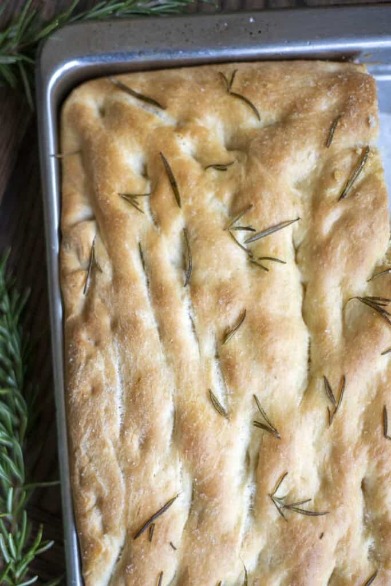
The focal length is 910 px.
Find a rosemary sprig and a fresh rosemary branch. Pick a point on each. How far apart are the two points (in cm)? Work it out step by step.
Rosemary sprig: at (90, 266), depth ≈ 42.5 cm
Fresh rosemary branch: at (291, 506), depth ≈ 40.2 cm
Gap across the image ≈ 14.0 cm
Depth gap = 42.5 - 40.2 = 2.3 cm
Straight-line distance = √(gap across the image² + depth gap²) = √(14.0² + 2.3²) = 14.2 cm
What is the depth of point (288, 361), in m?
0.41
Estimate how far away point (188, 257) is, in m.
0.42
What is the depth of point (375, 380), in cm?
40.7
